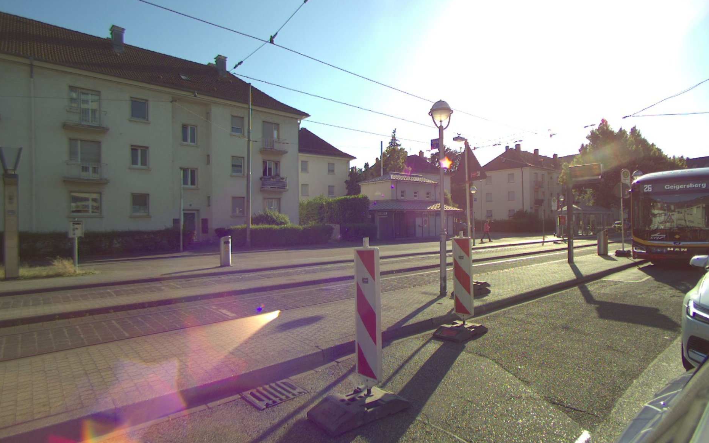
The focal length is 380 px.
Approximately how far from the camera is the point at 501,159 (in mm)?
65594

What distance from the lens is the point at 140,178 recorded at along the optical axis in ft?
77.3

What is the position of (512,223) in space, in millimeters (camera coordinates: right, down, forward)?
(21831, 232, 52400)

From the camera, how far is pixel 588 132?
52084 mm

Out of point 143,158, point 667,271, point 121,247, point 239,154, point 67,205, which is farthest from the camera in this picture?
point 239,154

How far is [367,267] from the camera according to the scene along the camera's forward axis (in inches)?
486

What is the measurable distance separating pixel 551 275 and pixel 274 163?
2739 cm

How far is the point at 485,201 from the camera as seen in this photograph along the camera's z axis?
6620 cm

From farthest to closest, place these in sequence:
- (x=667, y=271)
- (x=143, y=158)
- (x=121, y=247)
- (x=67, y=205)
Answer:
(x=143, y=158) > (x=67, y=205) > (x=121, y=247) > (x=667, y=271)

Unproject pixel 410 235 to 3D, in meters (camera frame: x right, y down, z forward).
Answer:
(5.12, 1.25, 34.89)

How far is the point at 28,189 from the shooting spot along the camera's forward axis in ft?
65.7

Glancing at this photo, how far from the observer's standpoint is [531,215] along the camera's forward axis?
5333cm

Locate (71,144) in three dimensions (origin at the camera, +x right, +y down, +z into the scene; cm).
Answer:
(-1613, -421, 2138)

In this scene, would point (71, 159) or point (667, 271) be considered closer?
point (667, 271)

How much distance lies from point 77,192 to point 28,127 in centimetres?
393

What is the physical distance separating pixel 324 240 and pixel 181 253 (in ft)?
34.3

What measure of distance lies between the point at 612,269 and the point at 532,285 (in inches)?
197

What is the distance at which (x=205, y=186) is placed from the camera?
2674 centimetres

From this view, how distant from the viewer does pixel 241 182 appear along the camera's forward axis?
27.9 m

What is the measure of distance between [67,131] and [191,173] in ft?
26.6

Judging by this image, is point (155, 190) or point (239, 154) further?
point (239, 154)

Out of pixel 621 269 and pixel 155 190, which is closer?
pixel 621 269

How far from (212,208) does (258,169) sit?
14.9 feet
